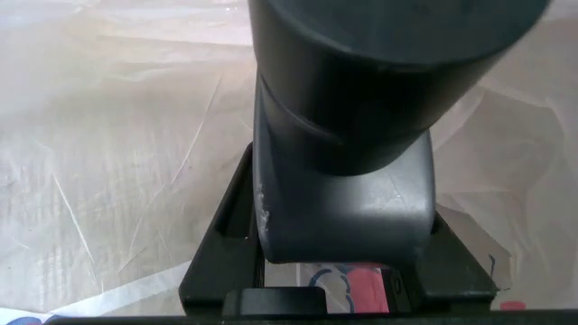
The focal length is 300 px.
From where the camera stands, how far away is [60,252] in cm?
13.8

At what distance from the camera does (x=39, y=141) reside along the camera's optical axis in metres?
0.15

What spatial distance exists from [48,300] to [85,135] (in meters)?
0.08

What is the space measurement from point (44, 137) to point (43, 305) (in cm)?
8.2

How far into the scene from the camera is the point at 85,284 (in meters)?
0.13

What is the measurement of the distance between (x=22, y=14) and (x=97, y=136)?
0.270 ft

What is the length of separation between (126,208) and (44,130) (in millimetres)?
63

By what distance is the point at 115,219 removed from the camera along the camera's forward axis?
14.3cm

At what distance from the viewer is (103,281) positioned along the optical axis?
134 millimetres

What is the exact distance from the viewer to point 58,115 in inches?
6.18

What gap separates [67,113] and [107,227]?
6.8 cm

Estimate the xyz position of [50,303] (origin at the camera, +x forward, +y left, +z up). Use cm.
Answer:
(13.0, 10.5, -6.3)

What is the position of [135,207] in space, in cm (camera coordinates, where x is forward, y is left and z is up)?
(14.6, 7.6, -2.3)

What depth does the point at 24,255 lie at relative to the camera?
13.6cm

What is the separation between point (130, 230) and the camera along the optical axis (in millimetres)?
142

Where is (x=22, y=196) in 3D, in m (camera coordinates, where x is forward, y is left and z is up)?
(0.145, 0.132, -0.017)

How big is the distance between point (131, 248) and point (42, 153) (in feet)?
0.23

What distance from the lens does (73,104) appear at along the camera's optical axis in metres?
0.16
